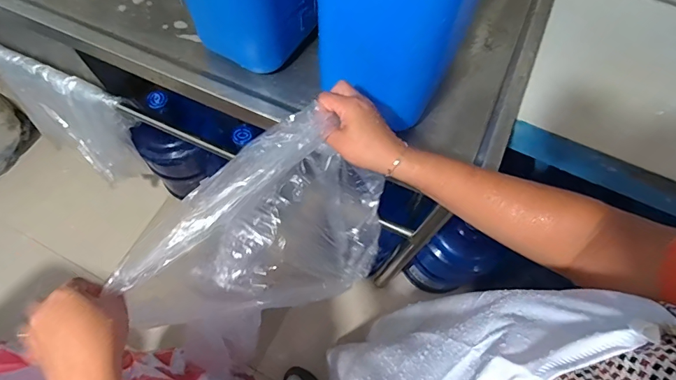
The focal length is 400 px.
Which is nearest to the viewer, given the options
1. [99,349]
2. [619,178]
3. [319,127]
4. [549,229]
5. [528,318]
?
[528,318]

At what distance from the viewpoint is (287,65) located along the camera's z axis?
0.674 meters

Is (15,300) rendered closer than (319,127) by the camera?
No

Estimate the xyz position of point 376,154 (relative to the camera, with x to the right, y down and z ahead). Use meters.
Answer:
(0.042, -0.039, 0.442)

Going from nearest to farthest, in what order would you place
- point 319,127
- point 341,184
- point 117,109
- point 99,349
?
point 99,349 → point 319,127 → point 341,184 → point 117,109

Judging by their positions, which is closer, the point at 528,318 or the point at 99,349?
the point at 528,318

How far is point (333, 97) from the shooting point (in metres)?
0.467

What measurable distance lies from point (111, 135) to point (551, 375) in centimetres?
116.8

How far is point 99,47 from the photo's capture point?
0.688m

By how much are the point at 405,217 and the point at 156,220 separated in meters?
0.967

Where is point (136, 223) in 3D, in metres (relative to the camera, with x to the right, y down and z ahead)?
(-0.762, 0.125, 1.506)

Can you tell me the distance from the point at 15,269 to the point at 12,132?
0.504m

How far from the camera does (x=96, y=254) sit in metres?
1.445

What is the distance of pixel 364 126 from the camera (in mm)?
441

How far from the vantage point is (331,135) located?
0.454 metres

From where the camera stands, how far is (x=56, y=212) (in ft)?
4.842

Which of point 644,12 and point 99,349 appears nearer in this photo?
point 99,349

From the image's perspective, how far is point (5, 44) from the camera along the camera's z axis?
105.0 centimetres

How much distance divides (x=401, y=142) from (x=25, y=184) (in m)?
1.633

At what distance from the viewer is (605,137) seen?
2.674ft

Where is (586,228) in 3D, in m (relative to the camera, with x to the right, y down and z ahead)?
(0.231, 0.036, 0.383)

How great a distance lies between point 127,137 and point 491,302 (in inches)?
41.85

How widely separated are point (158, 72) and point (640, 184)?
836 millimetres
